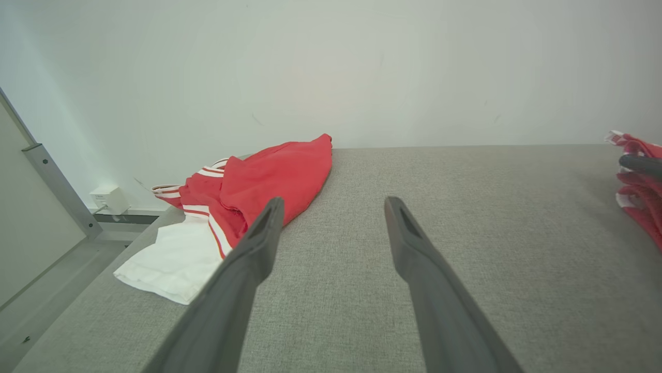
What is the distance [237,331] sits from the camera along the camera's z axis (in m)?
0.064

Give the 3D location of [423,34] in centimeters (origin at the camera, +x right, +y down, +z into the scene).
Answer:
(18.4, -33.3, 50.0)

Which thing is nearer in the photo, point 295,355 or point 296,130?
point 295,355

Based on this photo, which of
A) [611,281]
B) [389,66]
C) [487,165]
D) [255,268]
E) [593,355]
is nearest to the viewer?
[255,268]

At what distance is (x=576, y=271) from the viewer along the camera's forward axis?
19.8 centimetres

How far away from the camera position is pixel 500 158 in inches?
14.68

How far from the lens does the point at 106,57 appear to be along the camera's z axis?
0.604 meters

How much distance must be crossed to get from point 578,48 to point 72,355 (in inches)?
34.63

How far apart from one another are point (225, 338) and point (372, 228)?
215 mm

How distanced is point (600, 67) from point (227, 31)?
0.795 meters

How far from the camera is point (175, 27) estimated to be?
1.809 feet

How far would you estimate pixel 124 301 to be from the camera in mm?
229

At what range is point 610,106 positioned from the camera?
0.510m

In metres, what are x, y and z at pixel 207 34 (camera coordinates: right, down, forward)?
(-0.288, -0.372, 0.551)

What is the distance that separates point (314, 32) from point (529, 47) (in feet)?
1.450

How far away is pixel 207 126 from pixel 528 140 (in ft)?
2.631

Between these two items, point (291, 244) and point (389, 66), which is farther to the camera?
point (389, 66)

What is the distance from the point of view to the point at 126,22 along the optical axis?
1.827ft

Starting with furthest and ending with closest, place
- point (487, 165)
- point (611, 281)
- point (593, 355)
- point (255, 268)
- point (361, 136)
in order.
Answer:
point (361, 136) > point (487, 165) > point (611, 281) > point (593, 355) > point (255, 268)

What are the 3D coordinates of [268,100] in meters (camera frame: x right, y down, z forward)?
(-0.161, -0.239, 0.607)

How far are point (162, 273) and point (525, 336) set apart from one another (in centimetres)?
31.4

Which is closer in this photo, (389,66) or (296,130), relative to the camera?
(389,66)

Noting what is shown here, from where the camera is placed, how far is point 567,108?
52.5cm
